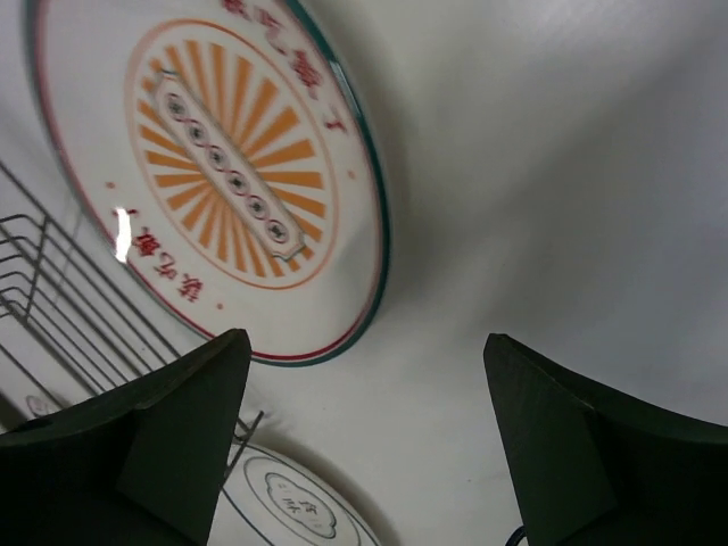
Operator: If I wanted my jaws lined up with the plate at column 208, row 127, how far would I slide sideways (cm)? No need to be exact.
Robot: left: 7
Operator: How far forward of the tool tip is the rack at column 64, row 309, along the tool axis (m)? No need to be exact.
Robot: 0.17
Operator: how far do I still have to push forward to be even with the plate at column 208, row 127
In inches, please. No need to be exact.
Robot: 4
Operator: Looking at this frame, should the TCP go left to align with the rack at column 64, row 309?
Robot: yes
